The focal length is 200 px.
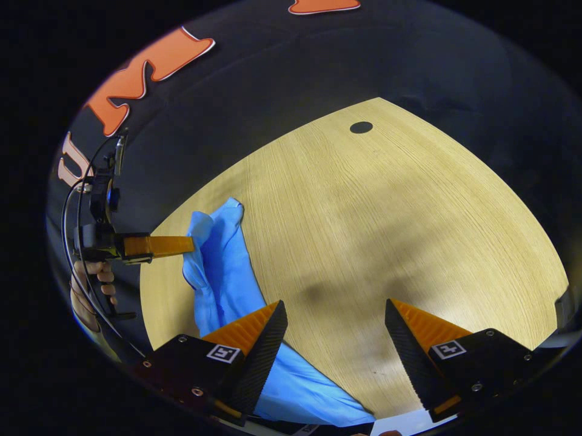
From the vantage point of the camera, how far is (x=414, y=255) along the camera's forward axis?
20.6 cm

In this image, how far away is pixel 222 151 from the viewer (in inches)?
19.29

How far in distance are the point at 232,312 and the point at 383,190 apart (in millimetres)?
342

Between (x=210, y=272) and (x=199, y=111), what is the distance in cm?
39.8

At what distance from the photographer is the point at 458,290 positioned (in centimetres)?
15.3

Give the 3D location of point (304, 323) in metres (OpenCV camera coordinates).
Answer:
(0.011, 0.167, 0.236)

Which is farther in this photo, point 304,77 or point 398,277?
point 304,77

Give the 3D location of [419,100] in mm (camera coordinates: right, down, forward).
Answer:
(339, -392, 364)

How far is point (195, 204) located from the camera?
565 mm

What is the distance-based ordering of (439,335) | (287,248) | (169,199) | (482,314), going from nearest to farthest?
(439,335)
(482,314)
(287,248)
(169,199)

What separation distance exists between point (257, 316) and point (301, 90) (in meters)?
0.483

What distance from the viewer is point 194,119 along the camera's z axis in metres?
0.359

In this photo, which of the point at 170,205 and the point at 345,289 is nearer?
the point at 345,289

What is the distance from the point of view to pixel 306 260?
28.3 cm

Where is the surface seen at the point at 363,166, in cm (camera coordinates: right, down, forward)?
(12.6, -10.7, 31.9)

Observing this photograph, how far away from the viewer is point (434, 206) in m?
0.218

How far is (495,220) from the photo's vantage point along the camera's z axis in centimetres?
15.5

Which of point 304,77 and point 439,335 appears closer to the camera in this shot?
point 439,335

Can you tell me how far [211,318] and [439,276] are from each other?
1.245ft

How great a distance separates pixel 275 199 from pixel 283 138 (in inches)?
9.65

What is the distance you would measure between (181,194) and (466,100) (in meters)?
0.924

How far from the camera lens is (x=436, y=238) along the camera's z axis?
0.653 ft

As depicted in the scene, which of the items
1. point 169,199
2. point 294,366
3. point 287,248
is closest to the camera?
point 294,366
